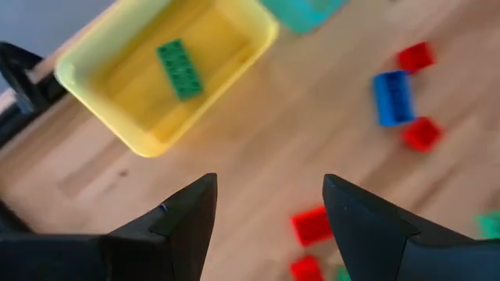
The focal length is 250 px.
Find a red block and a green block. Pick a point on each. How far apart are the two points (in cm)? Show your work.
Red block: pixel (311, 223), depth ~ 30.4 cm
Green block: pixel (173, 54), depth ~ 28.0 cm
Offset in the image plane ~ 25.3 cm
Depth offset = 30.4 - 28.0 = 2.4 cm
Total distance = sqrt(offset in the image plane**2 + depth offset**2) = sqrt(25.3**2 + 2.4**2) = 25.4 cm
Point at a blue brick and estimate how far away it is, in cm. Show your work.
Location: (391, 82)
Edge pixels: (389, 72), (398, 124)
Size in the image = sqrt((398 - 389)**2 + (124 - 72)**2) = 53 px
Real size ~ 6.6 cm
Distance = focal length * real size / size in the image = 250 * 6.6 / 53 = 31.1 cm
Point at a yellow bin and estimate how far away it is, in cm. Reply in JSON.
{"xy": [110, 71], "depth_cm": 29.0}
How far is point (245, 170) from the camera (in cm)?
30.8
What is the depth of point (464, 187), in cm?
33.8
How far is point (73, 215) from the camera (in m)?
0.287
